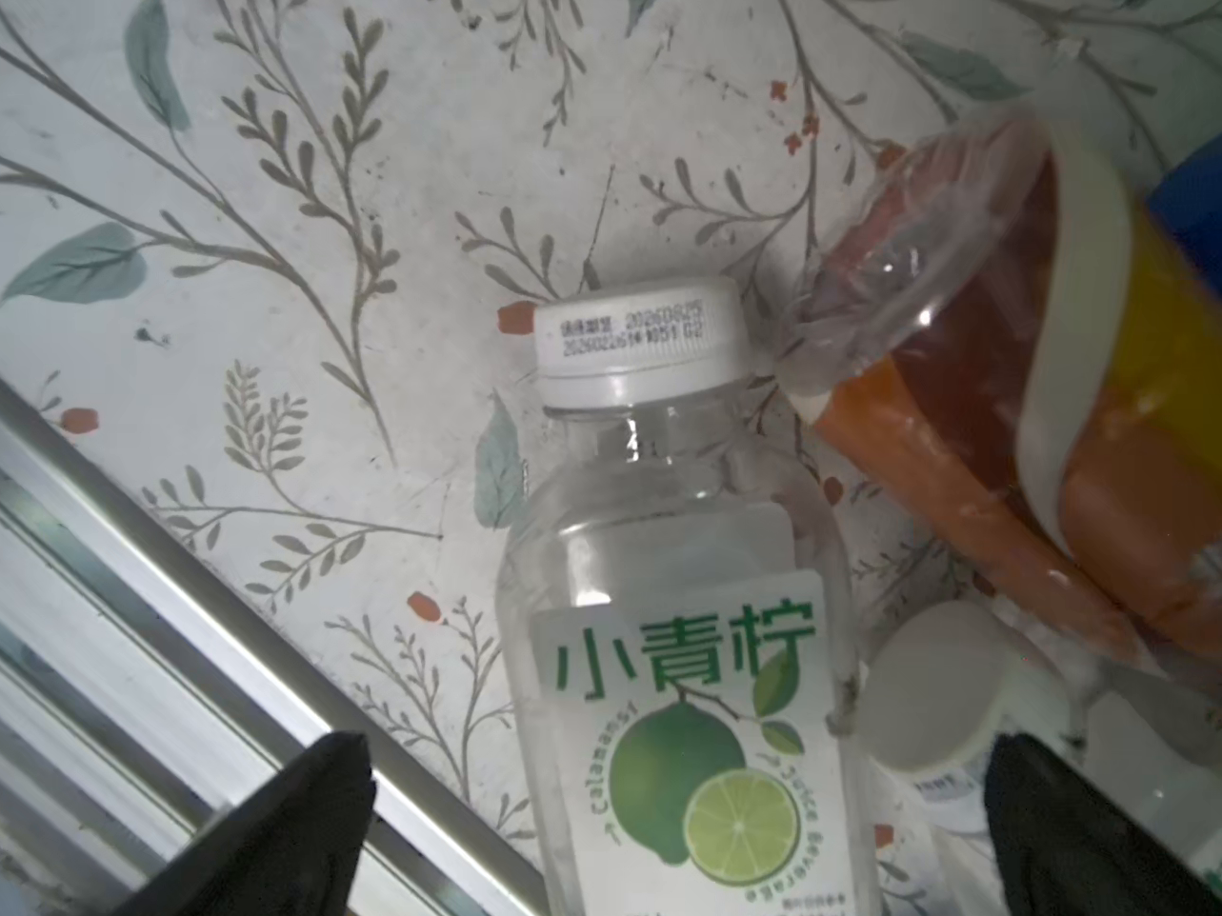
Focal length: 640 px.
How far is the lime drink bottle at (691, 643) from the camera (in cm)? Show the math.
Real size ≈ 6.4 cm
Edge pixels: (507, 667), (852, 623)
Size in pixels = √((852 − 507)² + (667 − 623)²) = 348 px
Depth = focal length × real size ÷ size in pixels = 640 × 6.4 ÷ 348 = 11.8 cm
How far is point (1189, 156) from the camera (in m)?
0.129
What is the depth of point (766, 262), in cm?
14.3
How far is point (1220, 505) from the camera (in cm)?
9.1
